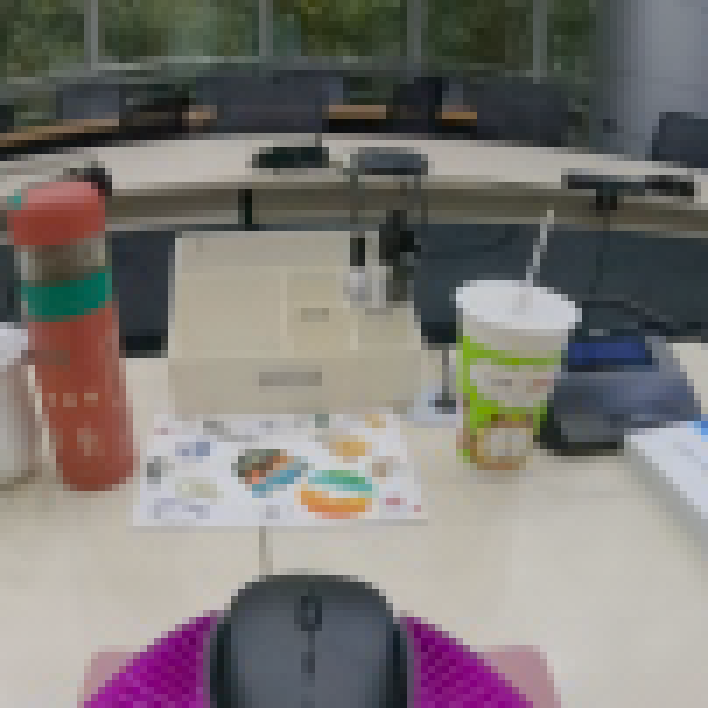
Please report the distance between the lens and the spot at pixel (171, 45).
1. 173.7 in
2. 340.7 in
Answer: 1. 173.7 in
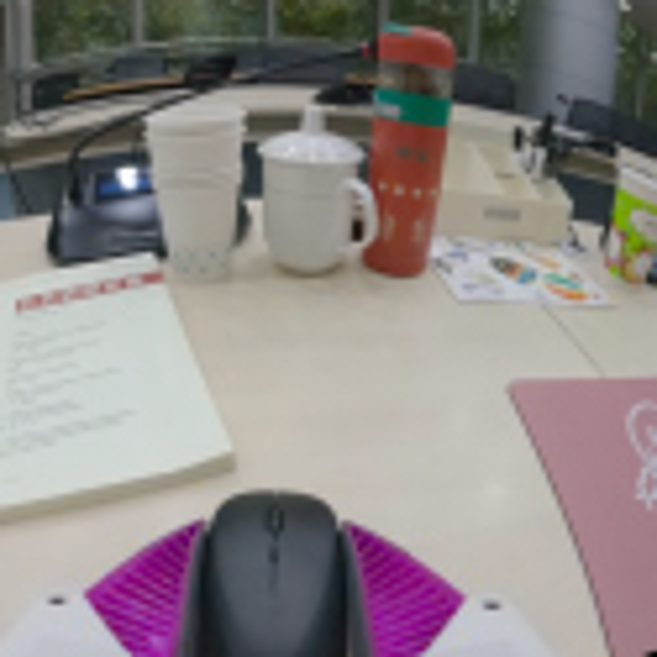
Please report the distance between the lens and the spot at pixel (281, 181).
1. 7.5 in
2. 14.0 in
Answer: 2. 14.0 in
